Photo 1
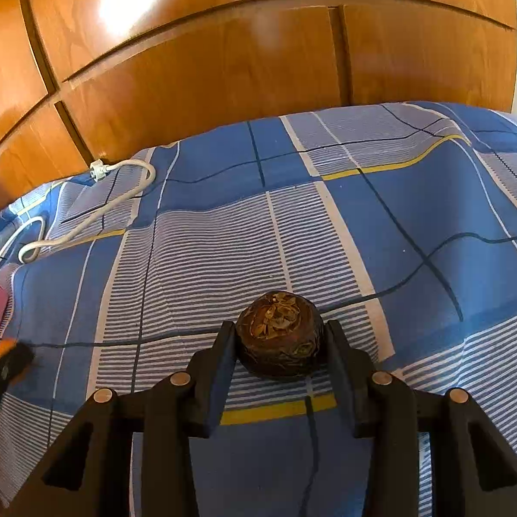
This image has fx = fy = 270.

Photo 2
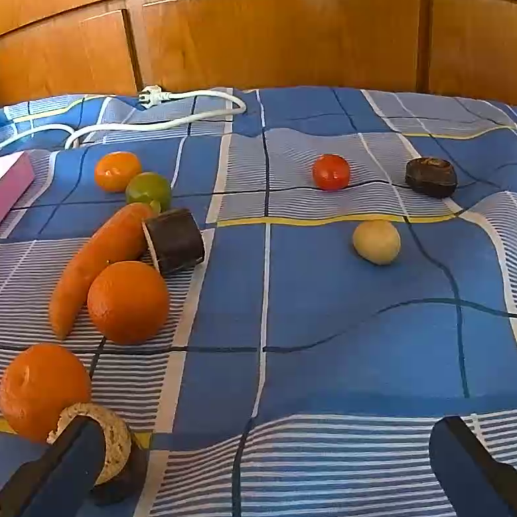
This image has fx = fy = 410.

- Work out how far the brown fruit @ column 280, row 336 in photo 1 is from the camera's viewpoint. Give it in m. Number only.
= 0.103
